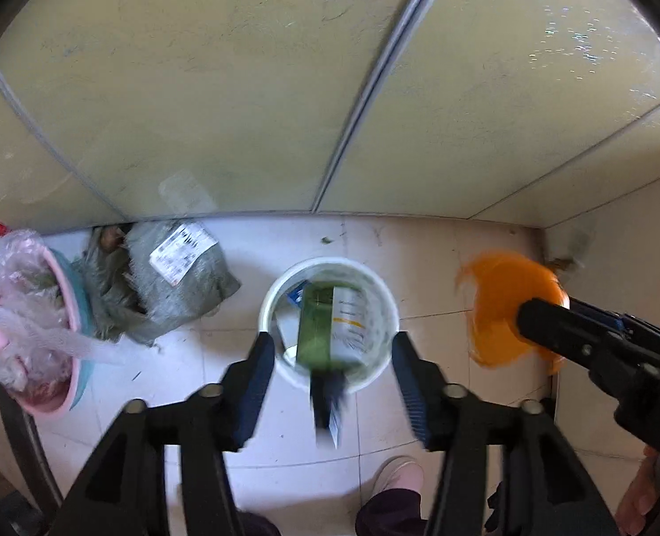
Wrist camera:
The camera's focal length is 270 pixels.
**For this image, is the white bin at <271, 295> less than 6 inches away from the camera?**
no

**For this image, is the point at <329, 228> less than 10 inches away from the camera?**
no

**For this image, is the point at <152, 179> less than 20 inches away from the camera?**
yes

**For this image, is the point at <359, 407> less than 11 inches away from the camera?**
no

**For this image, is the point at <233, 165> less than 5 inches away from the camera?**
no

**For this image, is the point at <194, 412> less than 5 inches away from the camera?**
yes

